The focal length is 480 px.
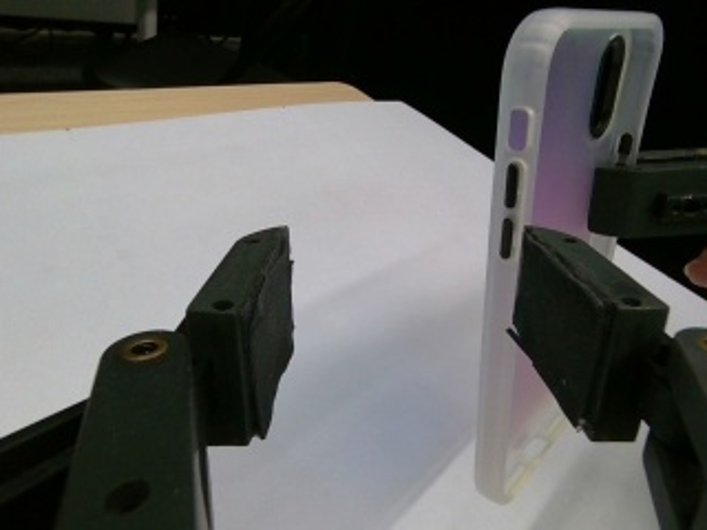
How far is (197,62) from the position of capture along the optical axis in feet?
3.481

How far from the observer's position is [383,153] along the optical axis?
0.487 metres

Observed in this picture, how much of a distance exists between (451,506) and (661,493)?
17.8cm

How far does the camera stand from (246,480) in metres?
0.208

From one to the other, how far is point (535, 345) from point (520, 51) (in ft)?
0.206

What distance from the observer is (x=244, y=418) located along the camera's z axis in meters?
0.079

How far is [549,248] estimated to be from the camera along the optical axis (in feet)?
0.298

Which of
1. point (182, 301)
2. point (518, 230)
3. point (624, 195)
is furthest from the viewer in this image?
point (182, 301)

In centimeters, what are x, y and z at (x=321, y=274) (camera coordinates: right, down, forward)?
(-2.1, 0.7, 32.2)

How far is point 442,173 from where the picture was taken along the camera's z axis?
493 millimetres

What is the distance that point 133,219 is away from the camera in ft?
1.021

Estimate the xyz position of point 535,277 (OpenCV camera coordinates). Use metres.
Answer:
(0.036, 0.002, 0.093)

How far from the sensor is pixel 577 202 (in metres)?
0.156

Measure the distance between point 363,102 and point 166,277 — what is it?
0.376 meters

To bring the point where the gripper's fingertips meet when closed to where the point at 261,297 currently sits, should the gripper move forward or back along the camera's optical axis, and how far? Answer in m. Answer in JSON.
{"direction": "back", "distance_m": 0.028}

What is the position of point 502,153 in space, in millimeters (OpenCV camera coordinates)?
(35, -26, 110)

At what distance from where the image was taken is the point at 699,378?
0.061 meters

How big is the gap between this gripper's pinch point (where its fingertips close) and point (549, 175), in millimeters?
58

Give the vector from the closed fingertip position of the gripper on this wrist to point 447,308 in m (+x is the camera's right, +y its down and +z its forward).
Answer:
(0.051, 0.028, 0.223)

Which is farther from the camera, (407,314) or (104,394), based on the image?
(407,314)

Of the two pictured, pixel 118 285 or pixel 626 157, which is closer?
pixel 626 157

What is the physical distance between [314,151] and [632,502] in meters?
0.358

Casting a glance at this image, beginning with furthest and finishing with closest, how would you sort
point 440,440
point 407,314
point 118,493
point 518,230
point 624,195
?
point 407,314 → point 440,440 → point 624,195 → point 518,230 → point 118,493

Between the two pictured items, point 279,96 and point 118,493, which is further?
point 279,96

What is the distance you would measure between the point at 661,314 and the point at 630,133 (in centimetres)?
10.8

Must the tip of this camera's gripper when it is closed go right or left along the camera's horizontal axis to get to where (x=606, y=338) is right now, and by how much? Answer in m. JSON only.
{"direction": "right", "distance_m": 0.025}

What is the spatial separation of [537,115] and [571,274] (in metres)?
0.041
